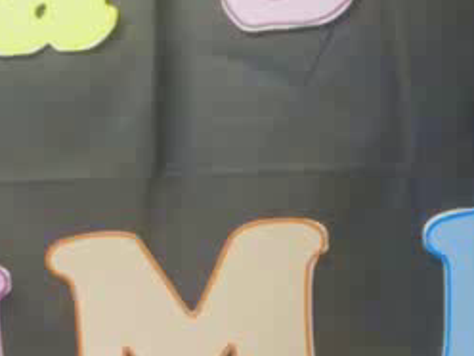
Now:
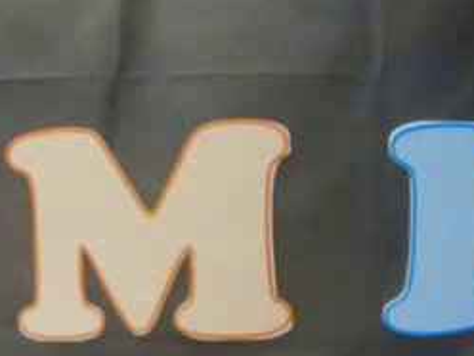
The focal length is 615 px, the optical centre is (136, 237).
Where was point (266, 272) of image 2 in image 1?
out of view
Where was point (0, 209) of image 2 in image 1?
[41, 307]
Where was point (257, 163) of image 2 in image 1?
[296, 261]
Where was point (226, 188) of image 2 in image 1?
[266, 287]
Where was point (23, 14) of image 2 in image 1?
[54, 109]
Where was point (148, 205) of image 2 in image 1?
[189, 306]
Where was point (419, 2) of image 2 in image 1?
[447, 86]
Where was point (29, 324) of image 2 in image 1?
out of view
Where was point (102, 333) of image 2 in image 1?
out of view
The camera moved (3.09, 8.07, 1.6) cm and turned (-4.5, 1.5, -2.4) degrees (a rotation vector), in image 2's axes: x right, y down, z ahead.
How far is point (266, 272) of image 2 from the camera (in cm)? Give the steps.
In image 1: out of view, so can't triangulate
Estimated depth ≈ 74.6 cm
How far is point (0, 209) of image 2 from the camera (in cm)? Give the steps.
In image 1: (41, 307)
Lens distortion: too large to triangulate
Estimated depth ≈ 82.3 cm
